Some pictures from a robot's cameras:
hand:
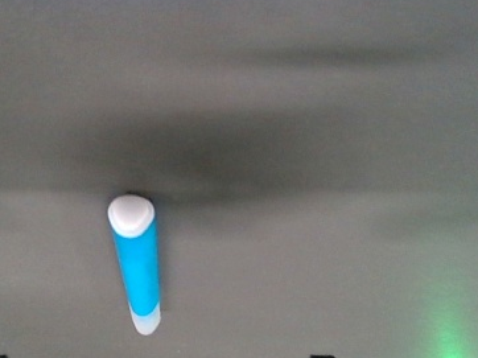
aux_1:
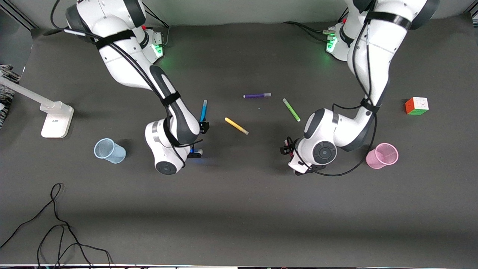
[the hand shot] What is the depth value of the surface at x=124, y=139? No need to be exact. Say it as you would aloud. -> fourteen centimetres
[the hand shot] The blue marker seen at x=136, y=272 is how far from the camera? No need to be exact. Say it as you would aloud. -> nineteen centimetres
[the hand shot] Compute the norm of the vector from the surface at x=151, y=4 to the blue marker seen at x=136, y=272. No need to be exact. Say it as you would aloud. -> twelve centimetres
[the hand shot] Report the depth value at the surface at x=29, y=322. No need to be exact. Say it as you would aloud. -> twenty-nine centimetres
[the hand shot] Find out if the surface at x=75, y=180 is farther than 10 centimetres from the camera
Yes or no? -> yes
